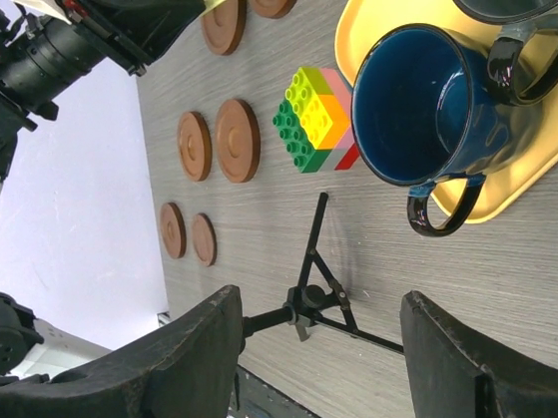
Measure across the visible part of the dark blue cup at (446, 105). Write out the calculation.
Real size ≈ 8.5 cm
Endpoints: (378, 175), (485, 67)
Apparent size = √((485 - 378)² + (175 - 67)²) = 152 px
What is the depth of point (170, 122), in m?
0.767
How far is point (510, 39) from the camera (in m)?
0.198
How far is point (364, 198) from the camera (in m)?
0.410
